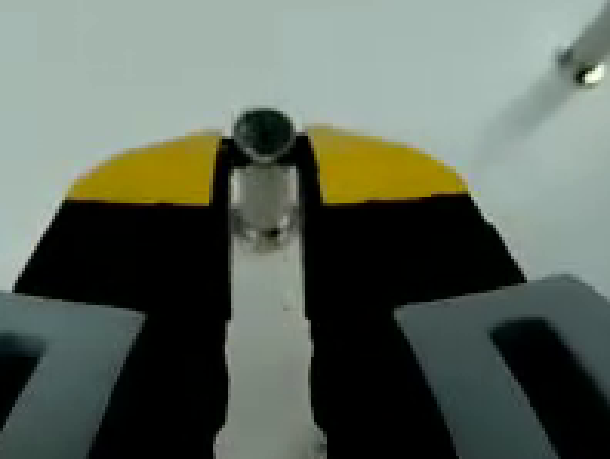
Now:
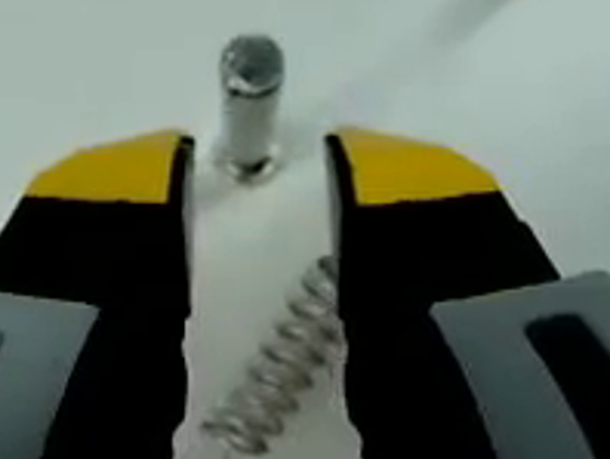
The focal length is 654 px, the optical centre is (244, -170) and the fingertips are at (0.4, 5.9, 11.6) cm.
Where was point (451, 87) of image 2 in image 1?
[504, 183]
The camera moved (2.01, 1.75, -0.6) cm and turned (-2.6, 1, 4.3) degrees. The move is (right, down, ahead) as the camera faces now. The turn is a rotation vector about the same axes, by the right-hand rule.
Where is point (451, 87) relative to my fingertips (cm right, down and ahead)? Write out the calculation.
Same point in image 1: (504, 183)
Lens distortion: too large to triangulate
Estimated depth ≈ 16.1 cm
Right of the camera ≈ 5.6 cm
Down from the camera ≈ 7.0 cm
From the fingertips = (right, down, depth) − fingertips = (5.6, 7.0, 16.1) − (0.4, 5.9, 11.6) = (5.2, 1.1, 4.5) cm
Is that point where the fingertips would close? no
